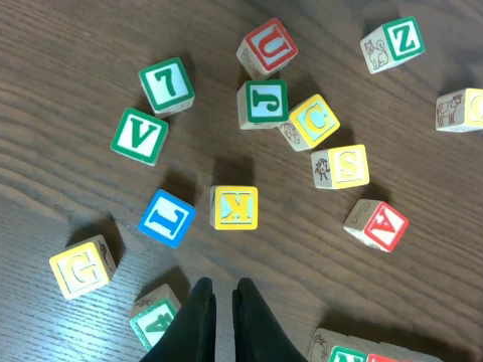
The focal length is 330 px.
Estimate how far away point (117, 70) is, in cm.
24.3
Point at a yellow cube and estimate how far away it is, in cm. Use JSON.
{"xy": [233, 199], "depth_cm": 22.6}
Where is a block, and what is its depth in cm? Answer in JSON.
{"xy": [84, 266], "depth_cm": 21.1}
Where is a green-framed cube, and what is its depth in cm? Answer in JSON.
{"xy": [142, 131], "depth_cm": 21.7}
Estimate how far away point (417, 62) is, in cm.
28.2
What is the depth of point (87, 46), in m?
0.240
